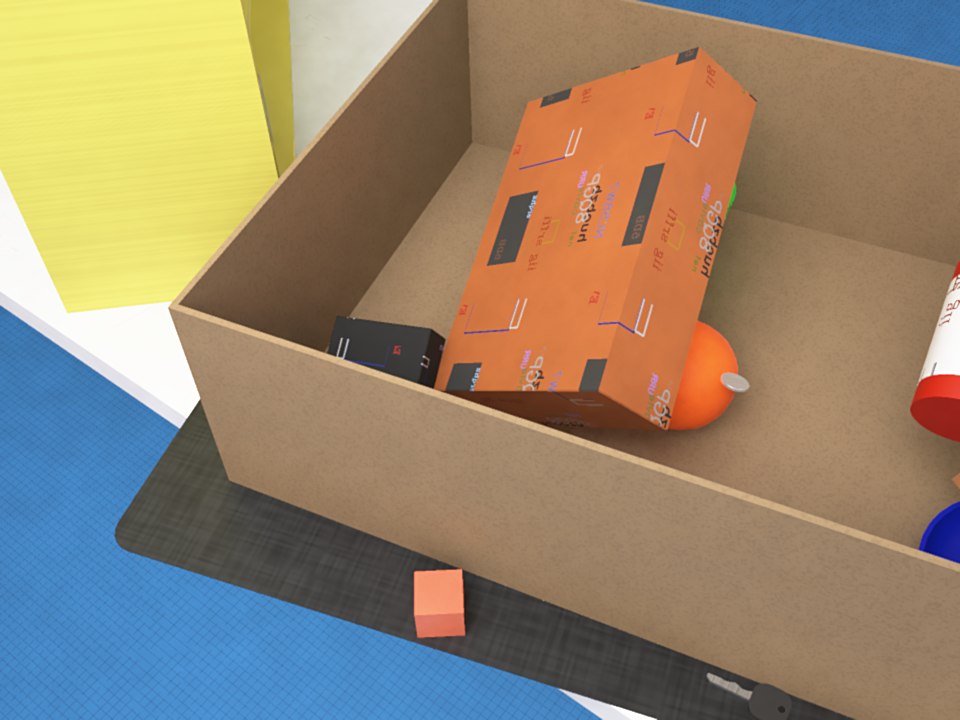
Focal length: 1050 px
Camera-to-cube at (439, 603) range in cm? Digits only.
61.9
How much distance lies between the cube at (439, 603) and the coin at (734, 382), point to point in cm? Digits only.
23.4
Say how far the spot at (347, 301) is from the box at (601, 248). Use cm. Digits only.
24.2
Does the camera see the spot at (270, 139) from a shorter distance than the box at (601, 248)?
No.
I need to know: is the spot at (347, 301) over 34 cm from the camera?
Yes.
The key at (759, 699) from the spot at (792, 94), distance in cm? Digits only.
43.6
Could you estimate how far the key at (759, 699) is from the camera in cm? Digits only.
60.3
